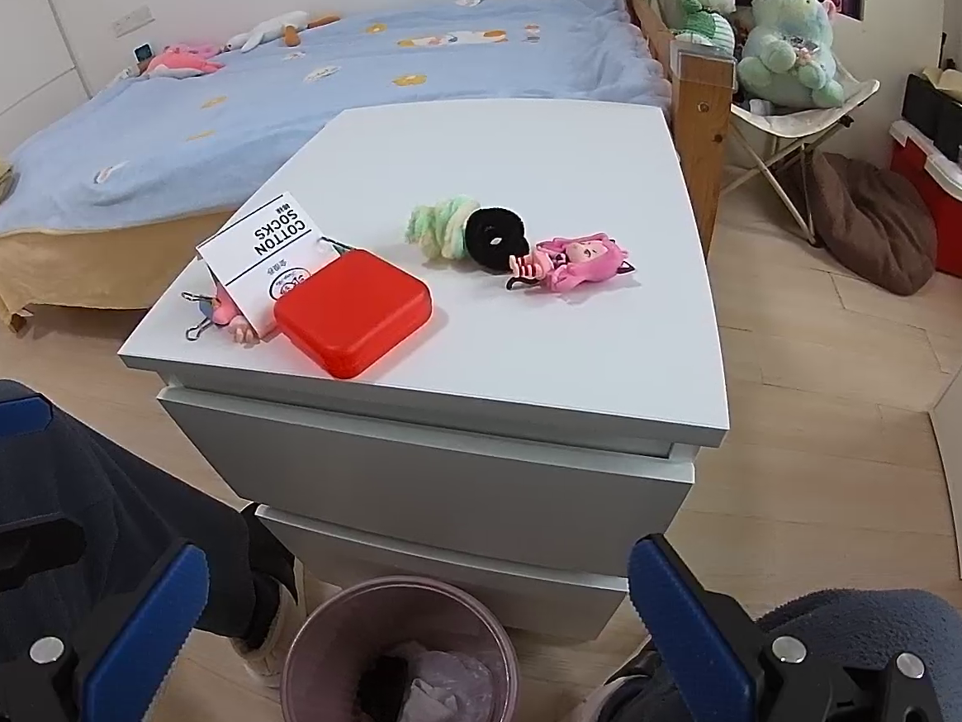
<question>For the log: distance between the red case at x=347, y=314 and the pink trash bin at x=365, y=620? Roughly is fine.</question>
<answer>0.37 meters</answer>
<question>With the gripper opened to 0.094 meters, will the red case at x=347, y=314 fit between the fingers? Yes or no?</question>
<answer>yes</answer>
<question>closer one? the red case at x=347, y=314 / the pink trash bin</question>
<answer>the red case</answer>
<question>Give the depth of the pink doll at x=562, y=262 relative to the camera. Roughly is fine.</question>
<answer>0.24 meters</answer>
